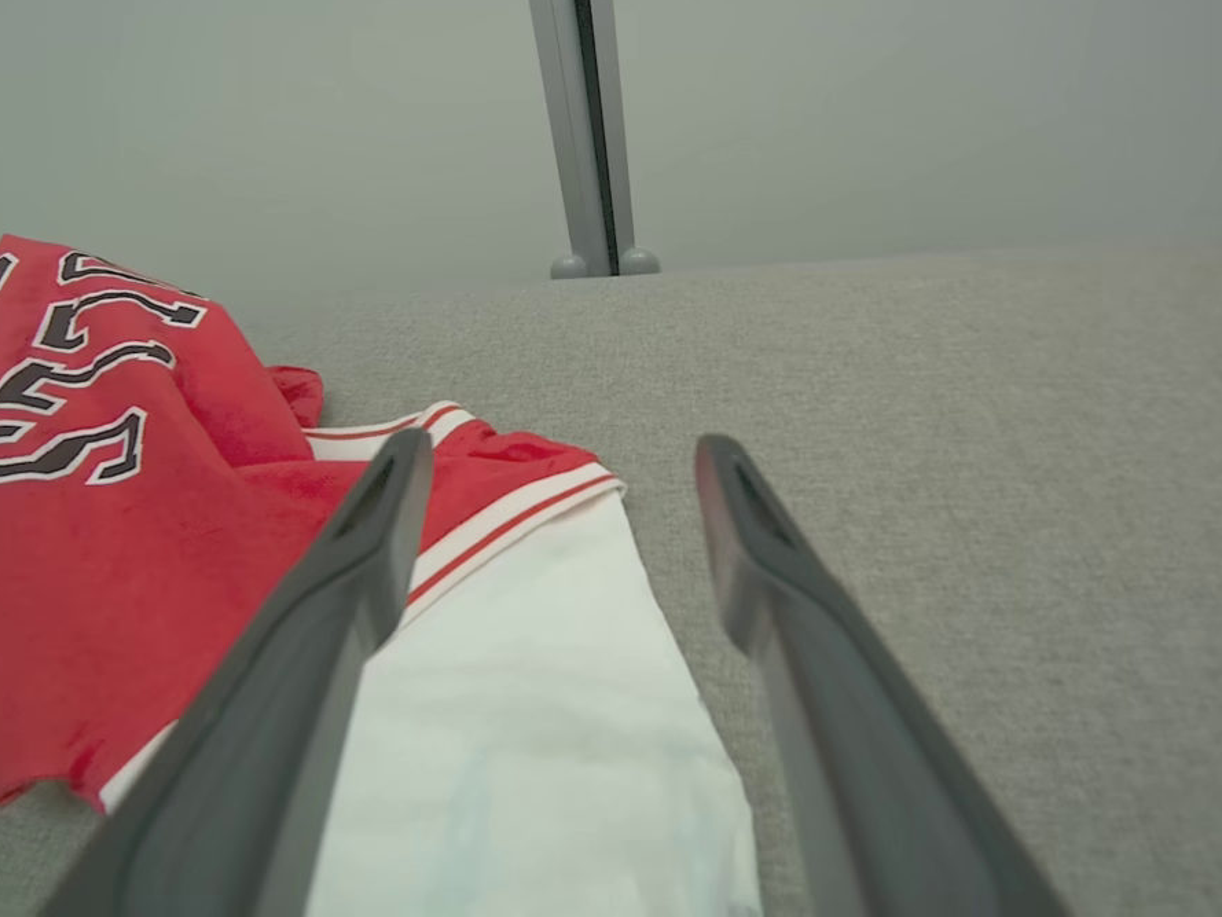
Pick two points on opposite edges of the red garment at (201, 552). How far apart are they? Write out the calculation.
Real size ≈ 13.2 cm
Edges: (113, 773), (275, 368)
Apparent size = √((275 − 113)² + (773 − 368)²) = 436 px
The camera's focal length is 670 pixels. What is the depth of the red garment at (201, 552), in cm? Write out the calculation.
Distance = focal length × real size / apparent size = 670 × 13.2 / 436 = 20.3 cm
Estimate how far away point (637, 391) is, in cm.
27.9
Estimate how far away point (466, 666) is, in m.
0.181
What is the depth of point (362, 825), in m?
0.157
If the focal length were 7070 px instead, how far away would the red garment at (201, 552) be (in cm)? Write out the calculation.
Distance = focal length × real size / apparent size = 7070 × 13.2 / 436 = 214.0 cm
